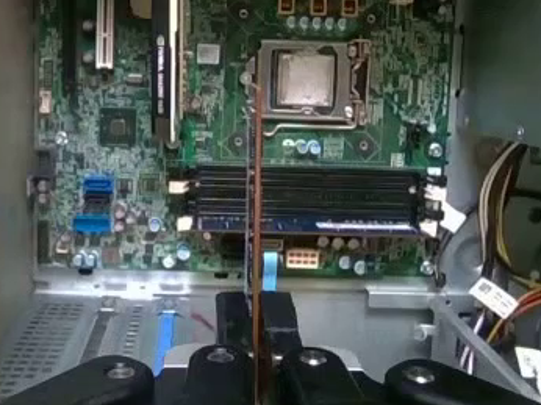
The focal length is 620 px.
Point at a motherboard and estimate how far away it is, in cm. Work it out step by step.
Pixel: (318, 0)
Edge pixels: (36, 60), (449, 77)
Size in pixels = sqrt((449 - 36)^2 + (77 - 60)^2) = 413 px
Physical size: about 24.5 cm
Distance = focal length * physical size / size in pixels = 620 * 24.5 / 413 = 36.8 cm
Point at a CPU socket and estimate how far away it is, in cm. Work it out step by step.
Pixel: (304, 72)
Edge pixels: (261, 82), (349, 82)
Size in pixels = 349 - 261 = 88 px
Physical size: about 5.1 cm
Distance = focal length * physical size / size in pixels = 620 * 5.1 / 88 = 35.9 cm
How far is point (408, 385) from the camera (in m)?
0.106
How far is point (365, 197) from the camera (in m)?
0.367
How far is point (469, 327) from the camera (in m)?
0.336
